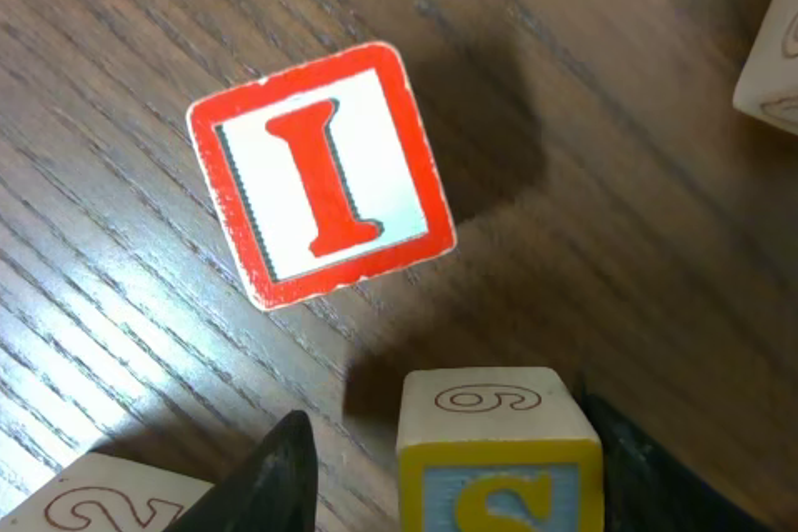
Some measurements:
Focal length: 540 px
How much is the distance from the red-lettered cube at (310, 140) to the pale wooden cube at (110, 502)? Best guess: 3.0 in.
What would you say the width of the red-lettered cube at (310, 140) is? It's about 1.2 in across.
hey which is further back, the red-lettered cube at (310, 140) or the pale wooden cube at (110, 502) The pale wooden cube is deeper.
